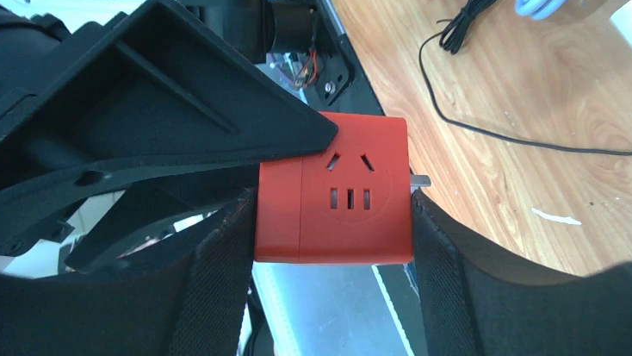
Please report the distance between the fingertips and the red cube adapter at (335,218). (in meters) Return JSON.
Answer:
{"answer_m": 0.017}
